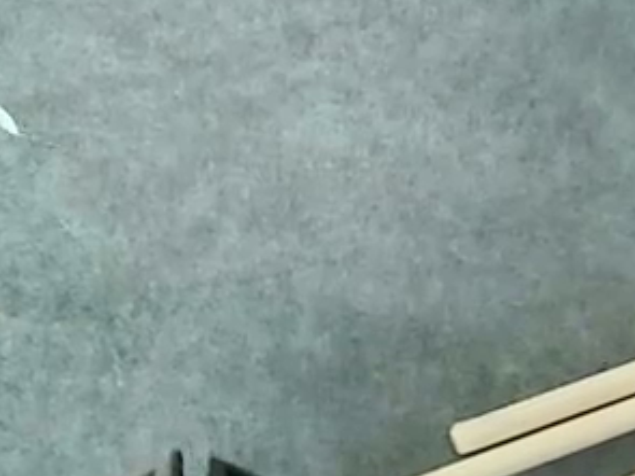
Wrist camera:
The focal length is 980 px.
i need the depth for point (x=156, y=50)
[millimeters]
Answer:
about 156 mm
distance from camera to point (x=513, y=440) (millimeters)?
Answer:
about 163 mm
Tell me the distance between the camera and point (x=44, y=365). [millimeters]
Answer:
about 153 mm
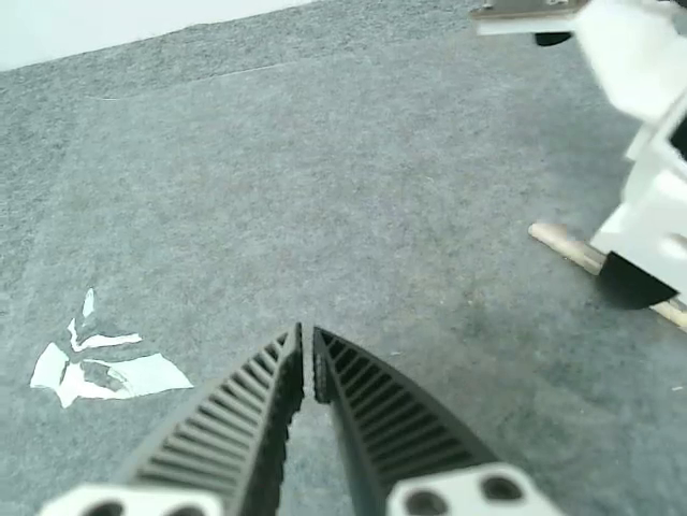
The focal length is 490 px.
i need the depth for point (x=149, y=424)
[millimeters]
Answer:
about 186 mm
distance from camera to point (x=608, y=410) (millimeters)?
Answer:
about 184 mm
Tell me the distance between the camera and point (x=111, y=219). [millimeters]
Answer:
about 244 mm
